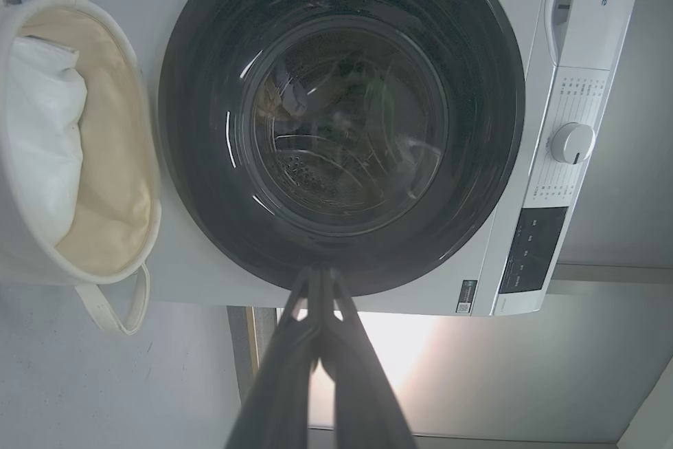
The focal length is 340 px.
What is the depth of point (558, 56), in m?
0.434
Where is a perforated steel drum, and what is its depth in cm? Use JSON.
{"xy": [316, 172], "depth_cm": 53.3}
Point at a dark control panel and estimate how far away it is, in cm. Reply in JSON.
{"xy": [533, 241], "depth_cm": 53.7}
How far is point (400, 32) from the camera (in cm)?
43.0
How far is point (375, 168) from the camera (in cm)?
51.8
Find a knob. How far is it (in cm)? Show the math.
Position in the image: (571, 142)
Edges: (564, 162), (577, 123)
Apparent size = √((577 - 564)² + (162 - 123)²) = 41 px
Physical size ≈ 5.4 cm
Depth = focal length · physical size / apparent size = 340 · 5.4 / 41 = 44.8 cm
